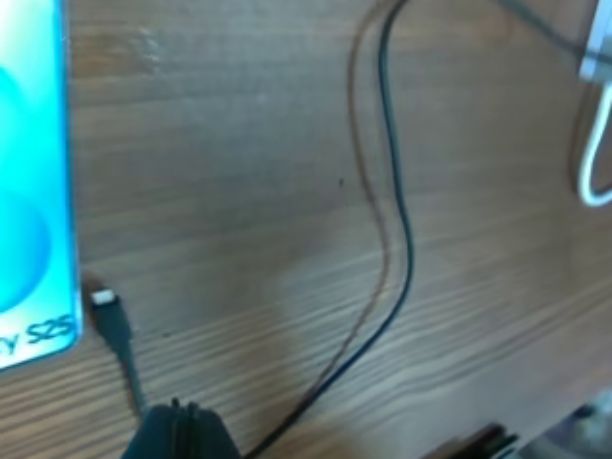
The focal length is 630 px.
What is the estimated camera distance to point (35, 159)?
0.202 meters

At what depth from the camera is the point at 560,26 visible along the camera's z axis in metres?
0.425

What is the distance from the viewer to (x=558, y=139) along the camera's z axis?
1.569 feet

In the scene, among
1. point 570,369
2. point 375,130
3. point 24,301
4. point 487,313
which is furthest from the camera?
point 570,369

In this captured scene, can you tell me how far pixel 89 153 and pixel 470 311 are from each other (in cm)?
33.4

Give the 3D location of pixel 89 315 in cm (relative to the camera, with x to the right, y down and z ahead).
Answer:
(-9.0, 3.6, 25.0)

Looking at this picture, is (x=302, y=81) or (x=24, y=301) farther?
(x=302, y=81)

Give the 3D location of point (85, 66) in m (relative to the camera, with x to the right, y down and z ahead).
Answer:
(-0.078, -0.058, 0.212)

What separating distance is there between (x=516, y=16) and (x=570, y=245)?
0.240 m

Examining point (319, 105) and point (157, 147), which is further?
point (319, 105)

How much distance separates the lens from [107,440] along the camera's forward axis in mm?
282

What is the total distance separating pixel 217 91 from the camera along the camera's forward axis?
0.257m

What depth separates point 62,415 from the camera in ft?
0.850

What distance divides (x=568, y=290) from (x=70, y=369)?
470mm

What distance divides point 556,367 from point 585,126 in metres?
0.258

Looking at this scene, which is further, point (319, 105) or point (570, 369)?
point (570, 369)

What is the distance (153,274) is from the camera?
0.266 metres

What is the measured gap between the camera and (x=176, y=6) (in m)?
0.230

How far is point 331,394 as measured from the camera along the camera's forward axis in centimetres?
39.8

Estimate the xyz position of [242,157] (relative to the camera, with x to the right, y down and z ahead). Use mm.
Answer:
(-29, -32, 278)

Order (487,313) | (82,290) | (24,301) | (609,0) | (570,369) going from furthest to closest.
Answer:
(570,369), (487,313), (609,0), (82,290), (24,301)

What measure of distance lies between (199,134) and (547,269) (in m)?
0.377

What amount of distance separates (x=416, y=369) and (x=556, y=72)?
0.719 ft
